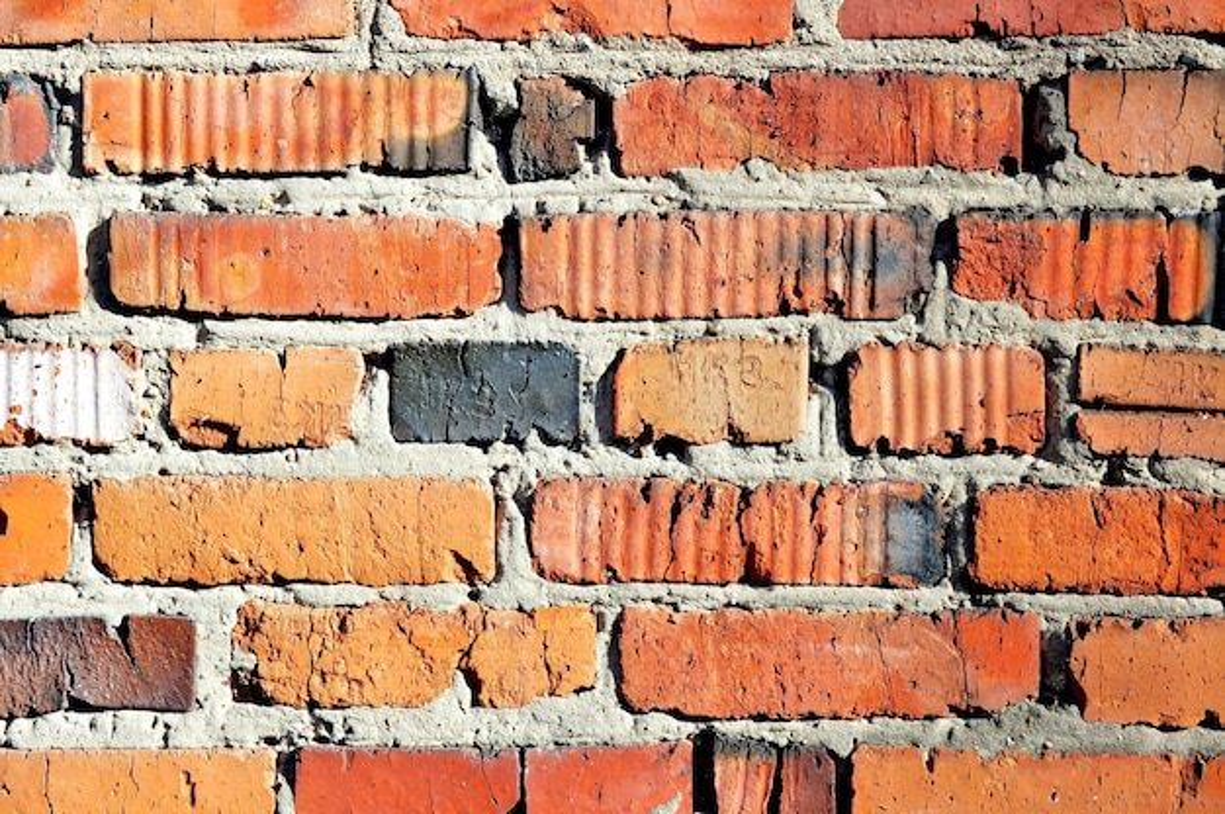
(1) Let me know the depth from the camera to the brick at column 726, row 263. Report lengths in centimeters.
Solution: 116.6
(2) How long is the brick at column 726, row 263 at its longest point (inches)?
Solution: 9.8
